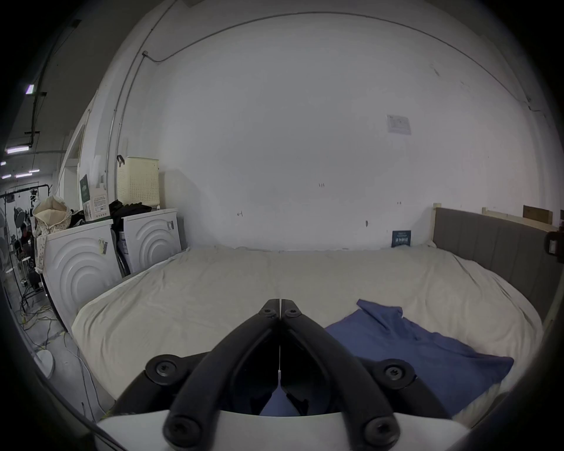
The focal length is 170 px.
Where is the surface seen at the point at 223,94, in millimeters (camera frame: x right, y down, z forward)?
(-532, -1193, 1151)

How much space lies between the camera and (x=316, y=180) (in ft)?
3.781

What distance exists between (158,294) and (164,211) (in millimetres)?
838

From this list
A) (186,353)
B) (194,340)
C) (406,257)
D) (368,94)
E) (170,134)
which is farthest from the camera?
(170,134)

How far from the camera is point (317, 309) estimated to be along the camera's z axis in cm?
50.0

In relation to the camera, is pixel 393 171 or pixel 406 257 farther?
pixel 393 171

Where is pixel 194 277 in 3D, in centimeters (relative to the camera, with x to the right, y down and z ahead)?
(-43.6, 25.2, 73.2)

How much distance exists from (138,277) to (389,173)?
174.9cm

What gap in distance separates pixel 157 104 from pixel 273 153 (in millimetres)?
1753

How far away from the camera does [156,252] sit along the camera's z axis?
1.038m

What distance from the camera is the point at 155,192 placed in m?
1.264

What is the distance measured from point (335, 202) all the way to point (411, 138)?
2.799 feet

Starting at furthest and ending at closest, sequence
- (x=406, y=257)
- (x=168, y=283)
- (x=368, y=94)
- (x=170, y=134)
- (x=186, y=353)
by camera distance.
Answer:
1. (x=170, y=134)
2. (x=368, y=94)
3. (x=406, y=257)
4. (x=168, y=283)
5. (x=186, y=353)

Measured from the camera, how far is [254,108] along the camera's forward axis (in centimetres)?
113.3

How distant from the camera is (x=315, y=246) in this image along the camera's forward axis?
4.037 ft

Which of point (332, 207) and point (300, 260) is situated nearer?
point (300, 260)

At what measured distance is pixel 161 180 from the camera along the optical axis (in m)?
1.423

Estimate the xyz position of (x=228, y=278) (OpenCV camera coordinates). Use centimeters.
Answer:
(-25.0, 24.3, 73.1)

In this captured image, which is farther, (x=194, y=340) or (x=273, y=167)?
(x=273, y=167)

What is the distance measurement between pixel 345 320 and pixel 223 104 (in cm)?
170.3

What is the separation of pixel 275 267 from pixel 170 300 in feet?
1.737

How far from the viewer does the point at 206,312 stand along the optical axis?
0.480 m

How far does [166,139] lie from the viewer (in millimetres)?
1335
